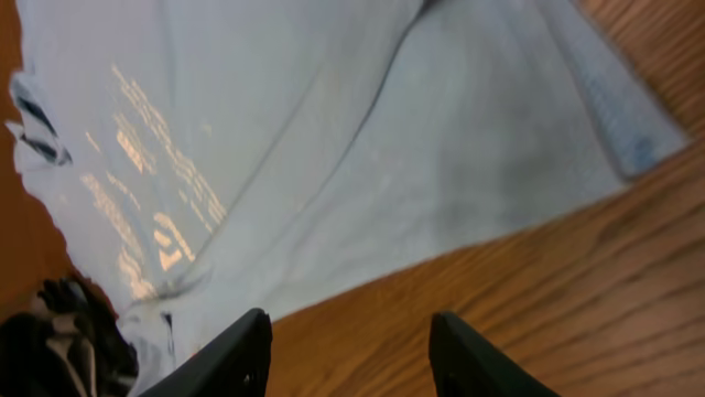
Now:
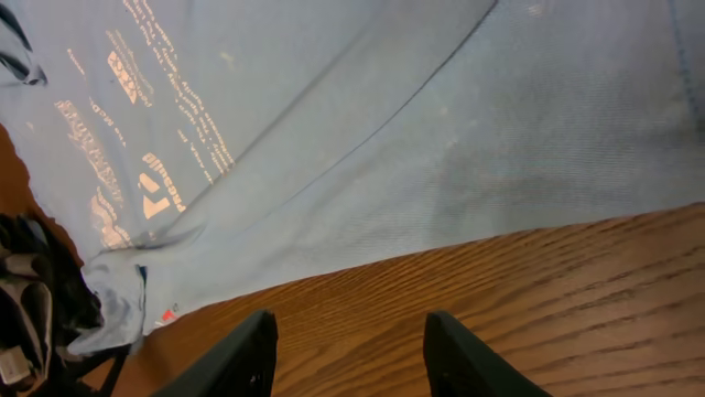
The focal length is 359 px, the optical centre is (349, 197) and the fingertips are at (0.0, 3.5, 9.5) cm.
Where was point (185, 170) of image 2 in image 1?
[189, 224]
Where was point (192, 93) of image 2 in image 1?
[185, 159]
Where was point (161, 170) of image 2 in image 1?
[171, 226]
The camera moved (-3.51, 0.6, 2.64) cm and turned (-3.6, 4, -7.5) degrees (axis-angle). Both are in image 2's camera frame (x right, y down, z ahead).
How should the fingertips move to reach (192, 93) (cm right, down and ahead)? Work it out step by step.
In image 1: (185, 159)
Lens distortion: small
Without the rotation = (185, 159) rotated by (3.6, -4, 7.5) degrees = (160, 110)
Disparity in x = 160 - 192 = -32 px
Pixels from centre = 160 - 349 = -189 px
Depth = (focal length * move right - pixels from centre * move ahead) / disparity = (359 * (-3.51) - (-189) * 2.64) / (-32) = (-1260.09 - (-498.96)) / (-32) = -761.13 / (-32) = 23.8 cm
Right of the camera = (x - centre x) * depth / focal length = (192 - 349) * 23.8 / 359 = -10.4 cm
Down from the camera = (y - centre y) * depth / focal length = (93 - 197) * 23.8 / 359 = -6.9 cm
From the fingertips = (right, down, depth) - fingertips = (-10.4, -6.9, 23.8) - (0.0, 3.5, 9.5) = (-10.4, -10.4, 14.3) cm
Between the fingers? no
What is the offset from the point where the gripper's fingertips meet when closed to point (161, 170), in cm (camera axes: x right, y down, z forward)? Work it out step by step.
In image 1: (171, 226)
Lens distortion: small
Without the rotation = (171, 226) rotated by (3.6, -4, 7.5) degrees = (138, 178)
Disparity in x = 138 - 161 = -23 px
Pixels from centre = 138 - 349 = -211 px
Depth = (focal length * move right - pixels from centre * move ahead) / disparity = (359 * (-3.51) - (-211) * 2.64) / (-23) = (-1260.09 - (-557.04)) / (-23) = -703.05 / (-23) = 30.6 cm
Right of the camera: about -16.2 cm
Down from the camera: about -2.3 cm
From the fingertips = (right, down, depth) - fingertips = (-16.2, -2.3, 30.6) - (0.0, 3.5, 9.5) = (-16.2, -5.8, 21.1) cm
Between the fingers? no
